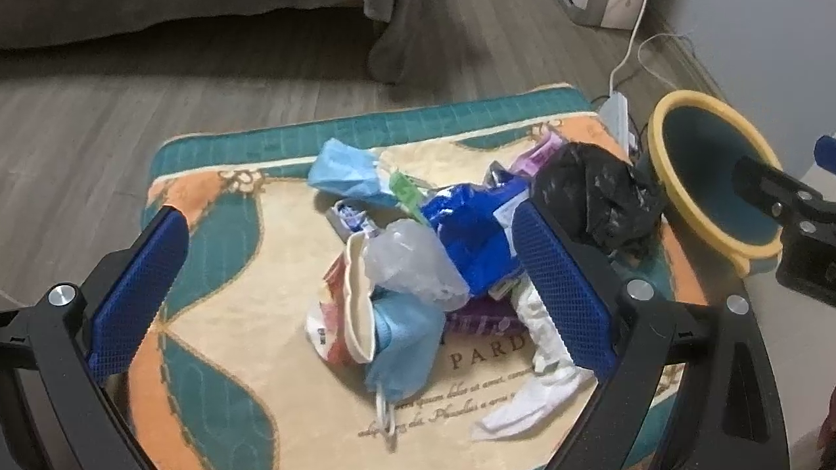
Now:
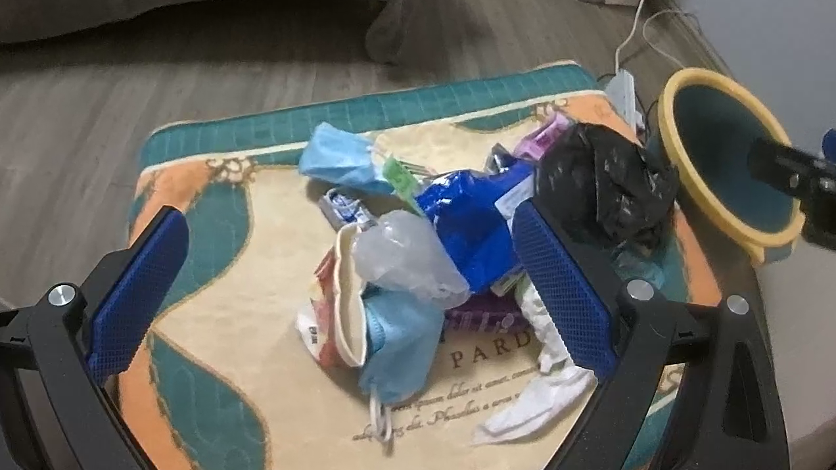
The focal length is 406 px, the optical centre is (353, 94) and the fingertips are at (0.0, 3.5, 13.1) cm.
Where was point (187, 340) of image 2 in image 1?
[199, 340]
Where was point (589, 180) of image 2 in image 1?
[581, 194]
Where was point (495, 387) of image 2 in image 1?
[491, 387]
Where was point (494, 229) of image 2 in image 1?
[493, 237]
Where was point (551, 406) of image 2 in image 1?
[544, 405]
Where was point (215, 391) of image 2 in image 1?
[224, 388]
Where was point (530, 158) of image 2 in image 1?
[525, 175]
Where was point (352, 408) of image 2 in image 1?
[357, 405]
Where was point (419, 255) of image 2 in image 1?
[425, 258]
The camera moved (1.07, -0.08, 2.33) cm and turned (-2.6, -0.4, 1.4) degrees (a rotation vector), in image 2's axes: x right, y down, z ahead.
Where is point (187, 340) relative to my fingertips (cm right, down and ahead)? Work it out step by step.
Same point in image 1: (199, 340)
Lens distortion: too large to triangulate
Depth ~ 24.6 cm
Right of the camera ~ -12.5 cm
Down from the camera ~ 18.5 cm
Offset = (right, down, depth) - fingertips = (-12.5, 18.5, 24.6) - (0.0, 3.5, 13.1) = (-12.5, 15.0, 11.5) cm
Would closing now pinch that exact spot? no
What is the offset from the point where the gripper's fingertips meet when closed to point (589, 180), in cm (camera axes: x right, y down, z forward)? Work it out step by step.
Same point in image 1: (581, 194)
Lens distortion: too large to triangulate
Depth ~ 27.2 cm
Right of the camera ~ 18.4 cm
Down from the camera ~ 6.7 cm
Offset = (right, down, depth) - fingertips = (18.4, 6.7, 27.2) - (0.0, 3.5, 13.1) = (18.4, 3.2, 14.1) cm
Would closing now pinch that exact spot? no
